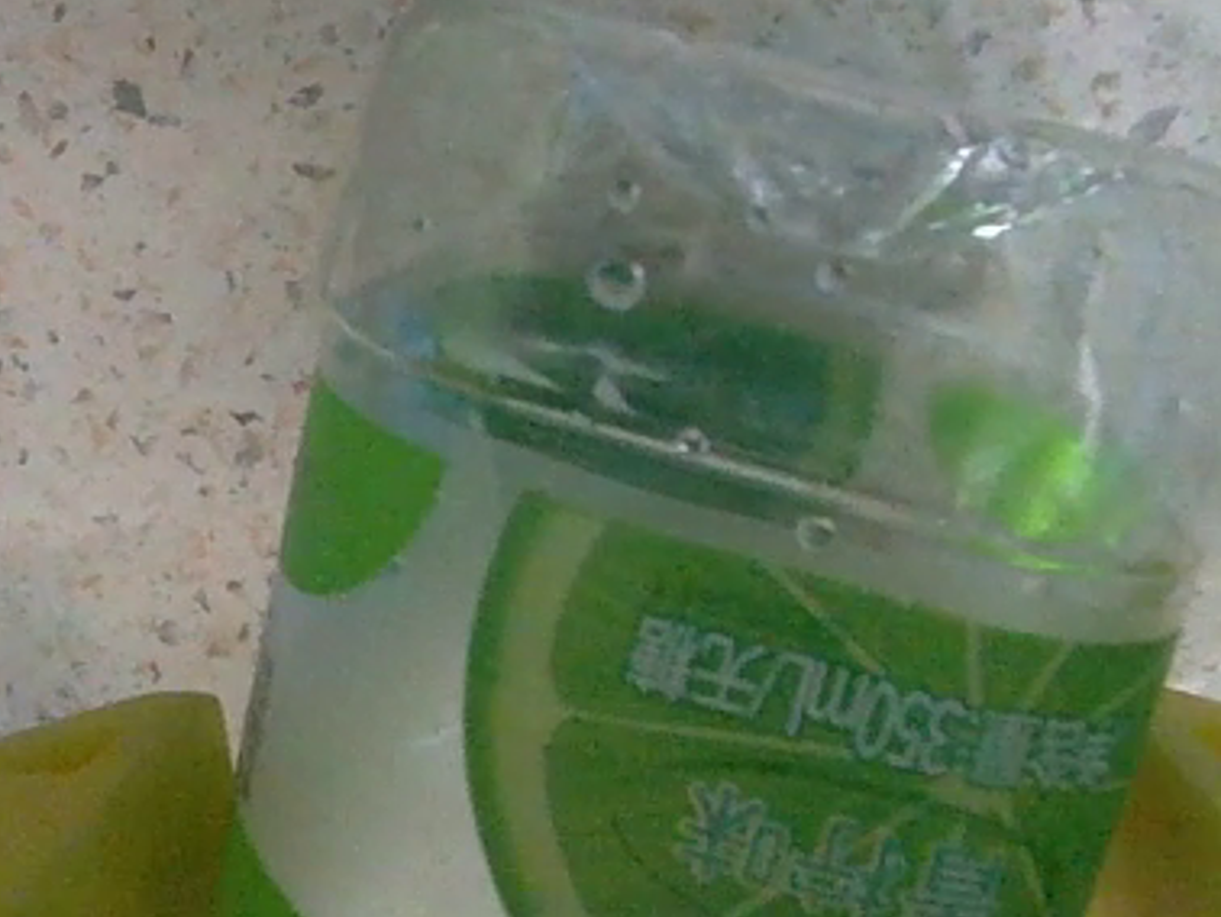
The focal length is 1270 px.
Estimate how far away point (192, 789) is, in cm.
8.2
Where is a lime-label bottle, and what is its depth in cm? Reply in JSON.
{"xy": [783, 469], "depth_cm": 6.4}
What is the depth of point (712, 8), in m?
0.116
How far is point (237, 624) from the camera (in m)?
0.136
